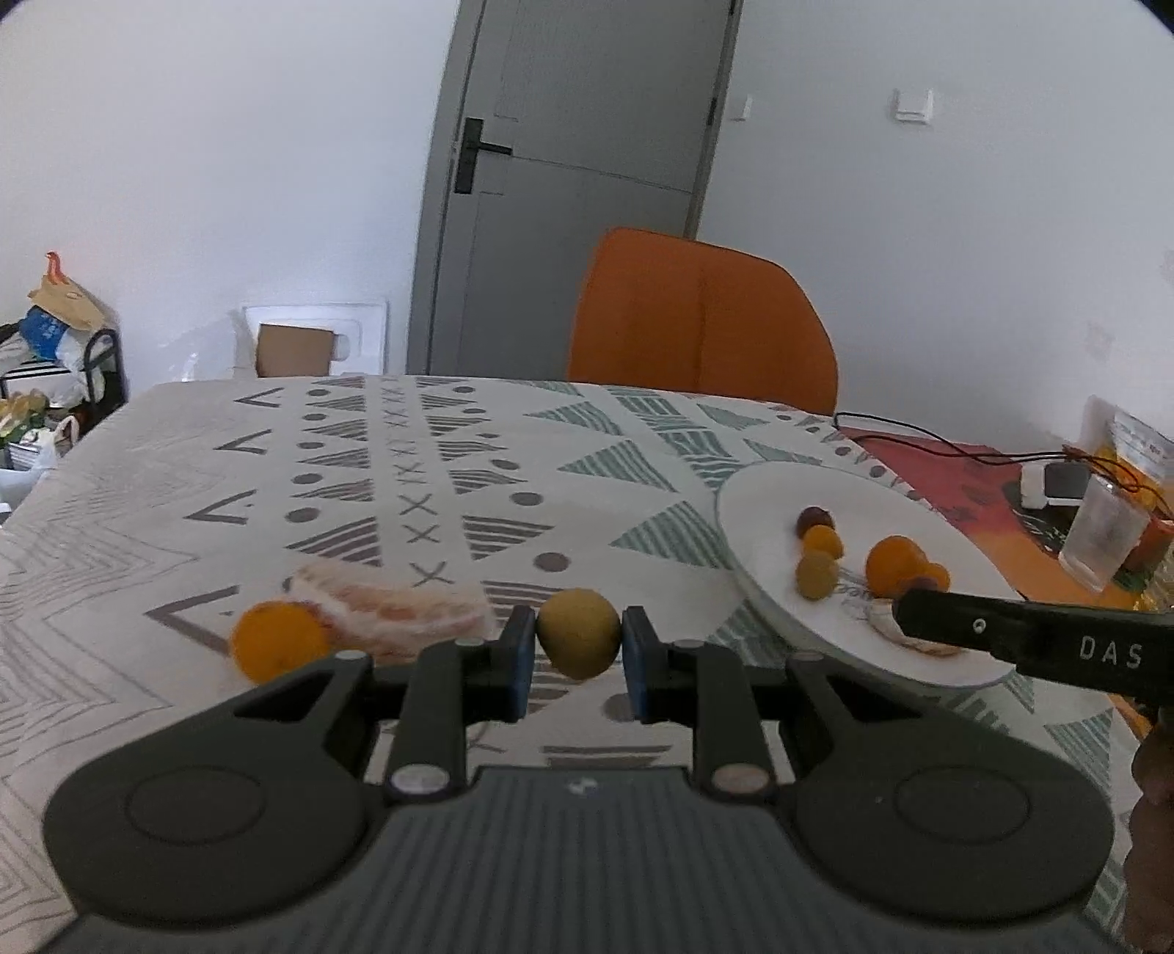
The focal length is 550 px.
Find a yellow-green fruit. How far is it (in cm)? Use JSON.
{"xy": [578, 633], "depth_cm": 13.2}
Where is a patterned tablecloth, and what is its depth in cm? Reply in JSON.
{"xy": [441, 456], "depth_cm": 34.2}
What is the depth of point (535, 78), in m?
1.247
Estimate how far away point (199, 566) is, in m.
0.210
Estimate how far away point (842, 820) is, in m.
0.048
